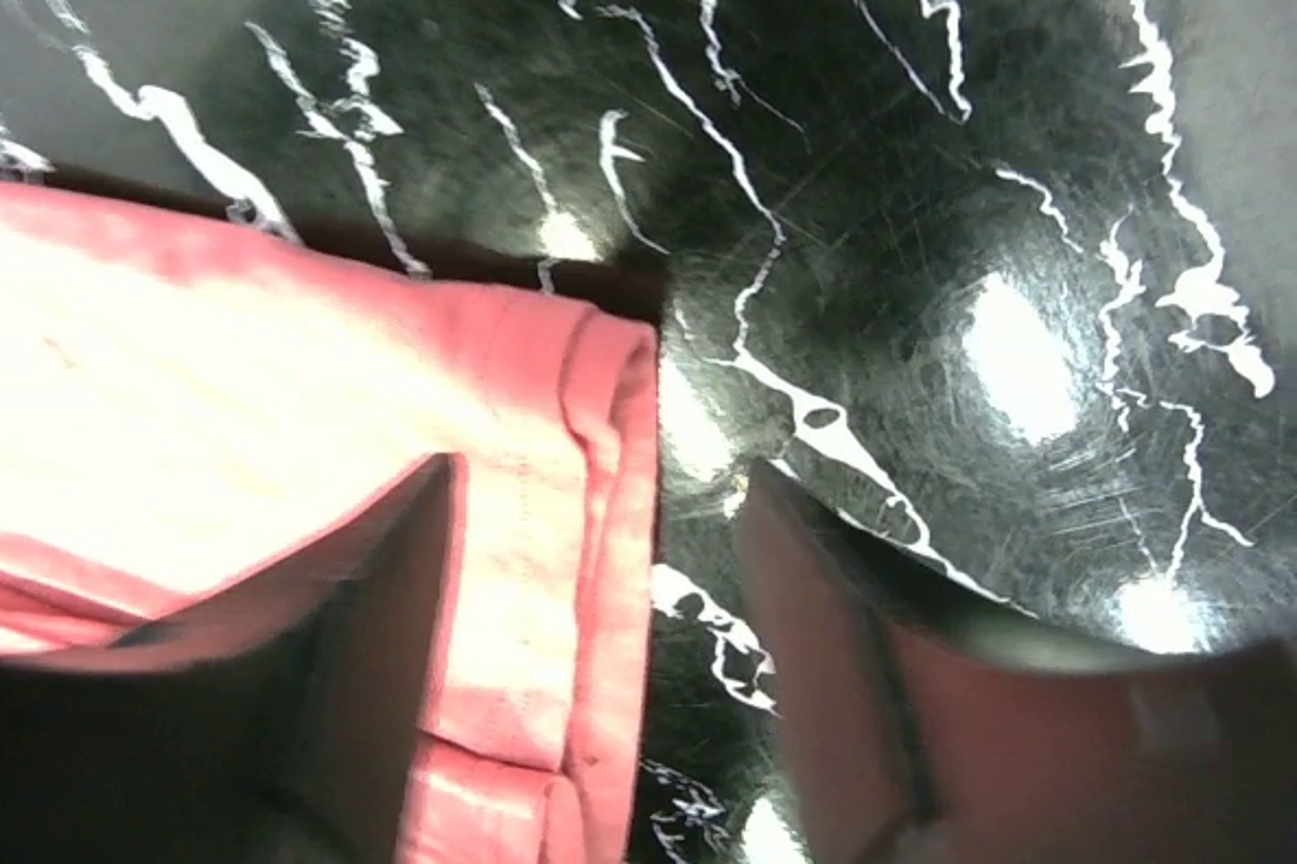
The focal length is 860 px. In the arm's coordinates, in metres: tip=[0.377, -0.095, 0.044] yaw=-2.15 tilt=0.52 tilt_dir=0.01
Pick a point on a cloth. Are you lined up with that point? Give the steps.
Cloth: pixel (99, 344)
Where the gripper would land: (639, 400)
Error right in the image ≈ -0.142 m
Error up in the image ≈ -0.007 m, ignoring height (the point only appears above the landing spot because of the viewpoint)
Image right, in the arm's axes = (cos(yaw), sin(yaw)) = (cos(-2.15), sin(-2.15)) = (-0.547, -0.837)
Image up, in the arm's axes = (-sin(yaw), cos(yaw)) = (0.837, -0.547)
Move = error right · image right + error up · image up = -0.142 · (-0.547, -0.837) + (-0.007) · (0.837, -0.547) = (0.072, 0.123) m
Goal = tip + move = (0.377, -0.095) + (0.072, 0.123) = (0.449, 0.028) m
Length of the move = √(0.072² + 0.123²) = 0.143 m
Lined up (within 0.02 m)? 0.143 ≥ 0.02, so no
